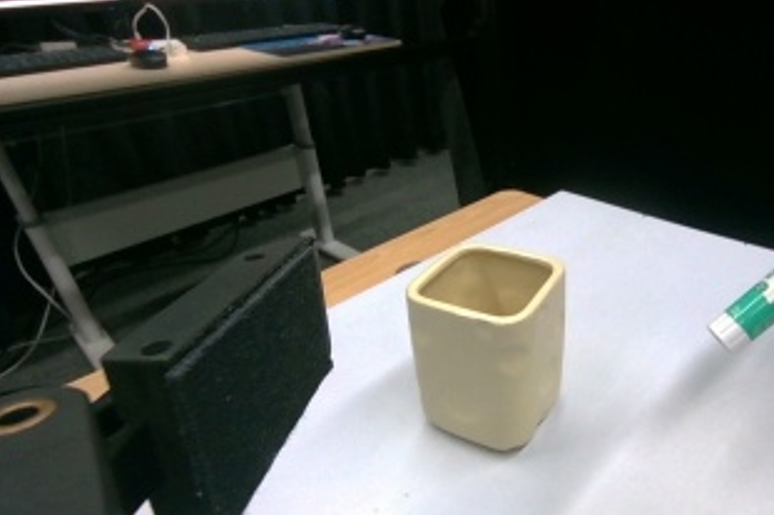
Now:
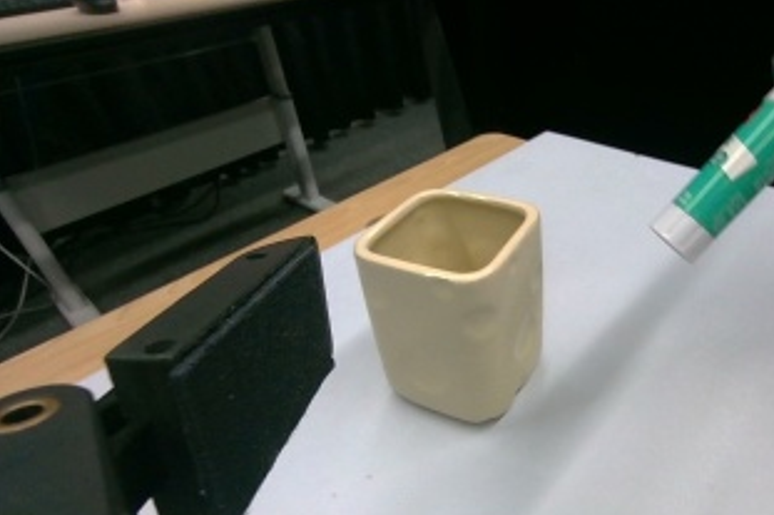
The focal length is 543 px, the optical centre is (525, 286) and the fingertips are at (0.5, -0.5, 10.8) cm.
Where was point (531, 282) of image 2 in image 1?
[555, 327]
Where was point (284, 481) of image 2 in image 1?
[330, 497]
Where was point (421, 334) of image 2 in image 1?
[460, 368]
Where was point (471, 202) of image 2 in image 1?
[504, 257]
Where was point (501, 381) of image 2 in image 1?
[526, 414]
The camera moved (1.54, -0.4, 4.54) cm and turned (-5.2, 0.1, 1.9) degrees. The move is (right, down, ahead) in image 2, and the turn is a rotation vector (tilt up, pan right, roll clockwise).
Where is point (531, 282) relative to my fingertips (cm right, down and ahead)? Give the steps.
In image 1: (555, 327)
Lens distortion: small
Corrected for the turn = (555, 327) rotated by (5.2, -0.1, -1.9) degrees = (554, 277)
Parallax in x = 554 − 531 = 23 px
Pixels from centre = 554 − 525 = 29 px
Depth = (focal length × move right − pixels from centre × move ahead) / parallax = (543 × 1.54 − 29 × 4.54) / 23 = (836.22 − 131.66) / 23 = 704.56 / 23 = 30.6 cm
Right of the camera = (x − centre x) × depth / focal length = (531 − 525) × 30.6 / 543 = 0.3 cm
Down from the camera = (y − centre y) × depth / focal length = (282 − 286) × 30.6 / 543 = -0.2 cm
Offset = (right, down, depth) − fingertips = (0.3, -0.2, 30.6) − (0.5, -0.5, 10.8) = (-0.2, 0.3, 19.8) cm
Between the fingers? no
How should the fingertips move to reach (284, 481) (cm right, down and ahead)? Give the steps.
In image 1: (330, 497)
Lens distortion: small
Corrected for the turn = (330, 497) rotated by (5.2, -0.1, -1.9) degrees = (341, 448)
Parallax in x = 341 − 284 = 57 px
Pixels from centre = 341 − 525 = -184 px
Depth = (focal length × move right − pixels from centre × move ahead) / parallax = (543 × 1.54 − (-184) × 4.54) / 57 = (836.22 − (-835.36)) / 57 = 1671.58 / 57 = 29.3 cm
Right of the camera = (x − centre x) × depth / focal length = (284 − 525) × 29.3 / 543 = -13.0 cm
Down from the camera = (y − centre y) × depth / focal length = (481 − 286) × 29.3 / 543 = 10.5 cm
Offset = (right, down, depth) − fingertips = (-13.0, 10.5, 29.3) − (0.5, -0.5, 10.8) = (-13.5, 11.0, 18.5) cm
Between the fingers? no
